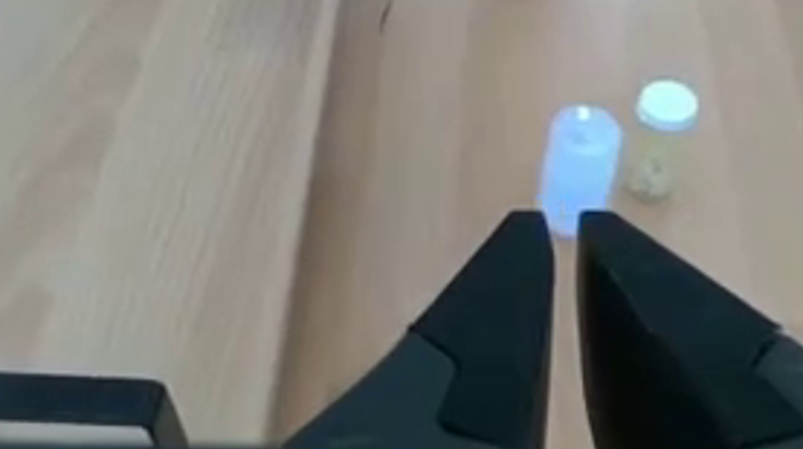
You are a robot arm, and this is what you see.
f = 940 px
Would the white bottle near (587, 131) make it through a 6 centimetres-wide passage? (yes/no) Yes.
